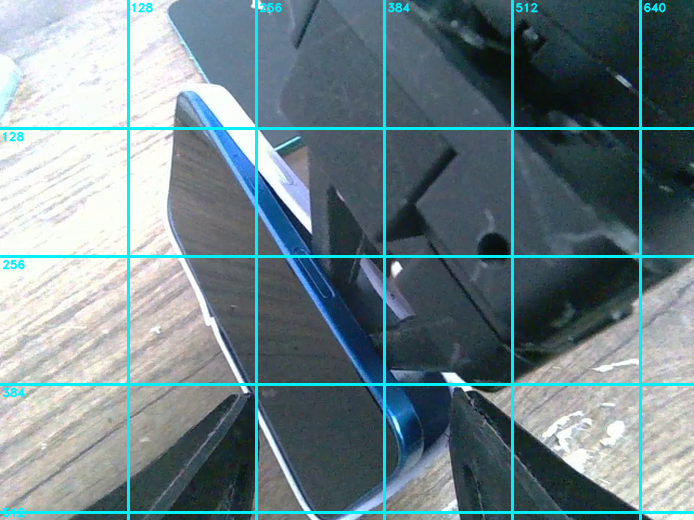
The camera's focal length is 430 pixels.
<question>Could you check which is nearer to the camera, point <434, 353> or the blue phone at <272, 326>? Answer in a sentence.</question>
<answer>Looking at point <434, 353> and the blue phone at <272, 326>, what sits nearer the lens is point <434, 353>.</answer>
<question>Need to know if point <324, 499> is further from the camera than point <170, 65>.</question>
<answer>No.</answer>
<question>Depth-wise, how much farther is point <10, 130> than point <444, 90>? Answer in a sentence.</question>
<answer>Depth-wise, point <10, 130> exceeds point <444, 90> by 208 mm.</answer>
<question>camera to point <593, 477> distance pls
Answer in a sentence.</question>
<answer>From the viewpoint of this photo, point <593, 477> is 141 mm away.</answer>
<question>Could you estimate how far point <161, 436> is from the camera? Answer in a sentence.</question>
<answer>Along the camera's viewing axis, point <161, 436> is 161 mm out.</answer>
